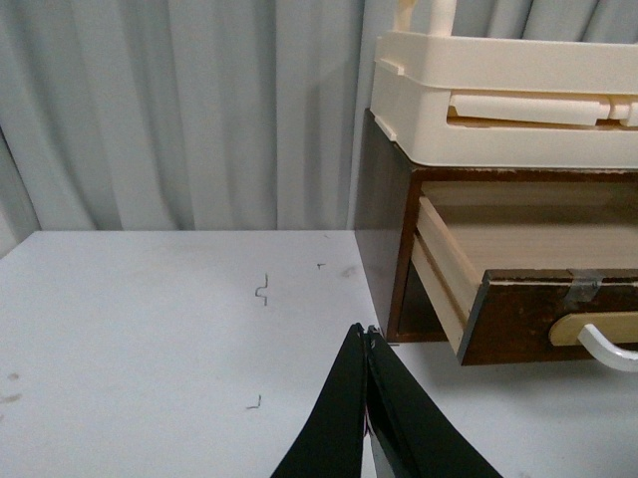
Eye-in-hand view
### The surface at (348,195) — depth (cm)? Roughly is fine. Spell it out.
sixty-seven centimetres

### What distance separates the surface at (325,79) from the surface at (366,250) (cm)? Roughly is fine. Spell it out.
twenty-five centimetres

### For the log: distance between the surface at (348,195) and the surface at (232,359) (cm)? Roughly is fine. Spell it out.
thirty-four centimetres

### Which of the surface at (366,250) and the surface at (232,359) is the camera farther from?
the surface at (366,250)

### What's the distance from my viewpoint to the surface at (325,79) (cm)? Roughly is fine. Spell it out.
fifty-seven centimetres

